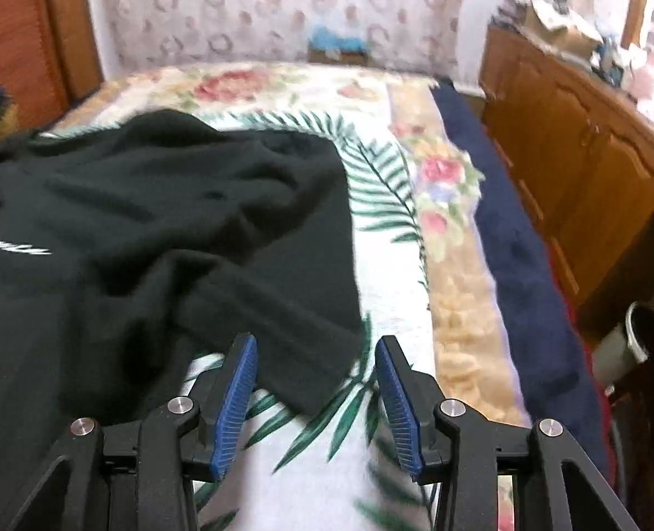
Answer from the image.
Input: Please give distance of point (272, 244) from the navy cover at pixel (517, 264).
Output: 50.9 cm
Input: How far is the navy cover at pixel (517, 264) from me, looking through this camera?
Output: 53.0 cm
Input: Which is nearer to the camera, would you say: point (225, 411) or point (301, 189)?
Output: point (225, 411)
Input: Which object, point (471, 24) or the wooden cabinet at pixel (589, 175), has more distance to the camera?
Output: point (471, 24)
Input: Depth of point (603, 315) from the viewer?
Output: 92.7 cm
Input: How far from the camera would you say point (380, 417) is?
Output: 12.6 cm
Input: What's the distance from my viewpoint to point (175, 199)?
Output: 19.2 cm
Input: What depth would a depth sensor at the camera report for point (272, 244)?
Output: 17.0 cm
